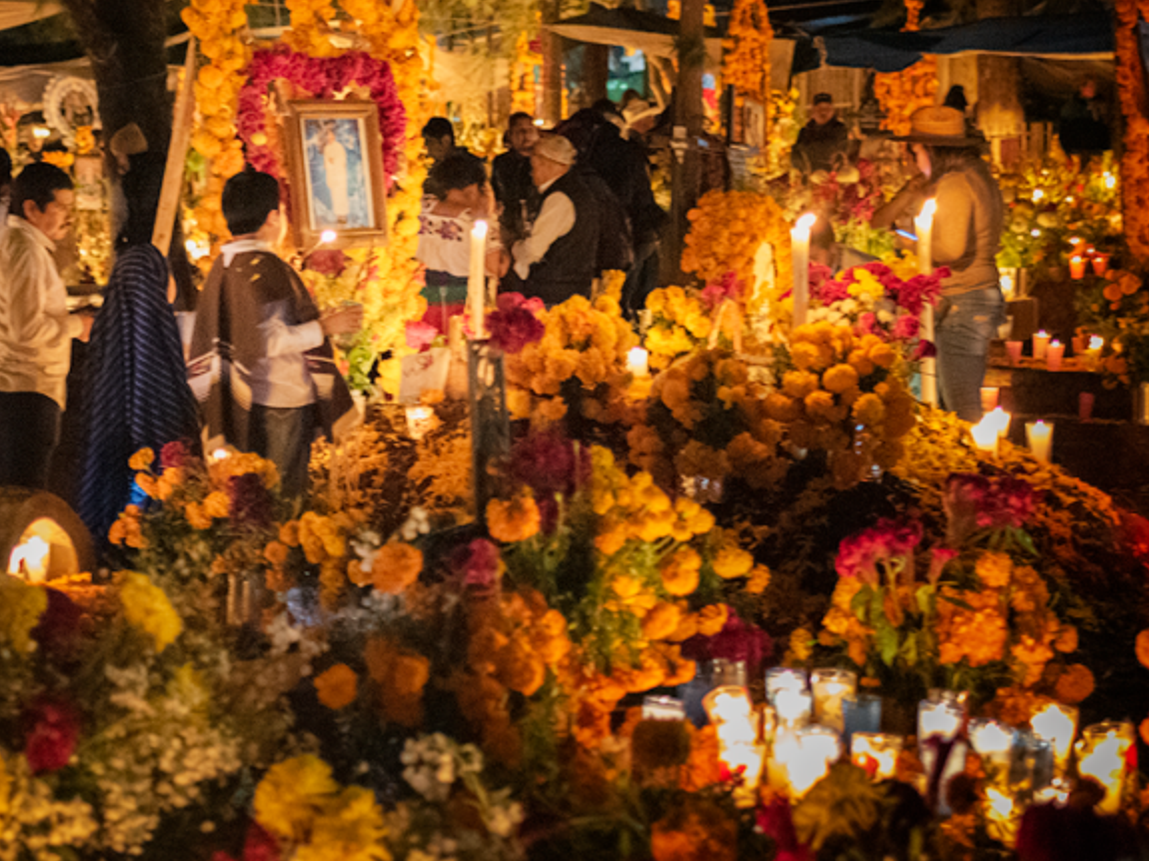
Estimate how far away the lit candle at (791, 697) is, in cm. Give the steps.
Endpoints: (788, 667), (788, 727)
True size ≈ 15.4 cm
Size in the image = 727 - 667 = 60 px
Focal length ≈ 1660 px
Distance = focal length * true size / size in the image = 1660 * 15.4 / 60 = 426.1 cm
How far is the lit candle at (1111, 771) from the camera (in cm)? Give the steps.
Endpoints: (1107, 720), (1107, 813)
True size ≈ 21.9 cm
Size in the image = 813 - 720 = 93 px
Distance = focal length * true size / size in the image = 1660 * 21.9 / 93 = 390.9 cm
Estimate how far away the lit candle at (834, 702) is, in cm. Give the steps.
Endpoints: (835, 667), (836, 729)
True size ≈ 15.8 cm
Size in the image = sqrt((836 - 835)^2 + (729 - 667)^2) = 62 px
Distance = focal length * true size / size in the image = 1660 * 15.8 / 62 = 423.0 cm
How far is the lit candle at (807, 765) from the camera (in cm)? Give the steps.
Endpoints: (800, 728), (800, 796)
True size ≈ 15.9 cm
Size in the image = 796 - 728 = 68 px
Distance = focal length * true size / size in the image = 1660 * 15.9 / 68 = 388.1 cm
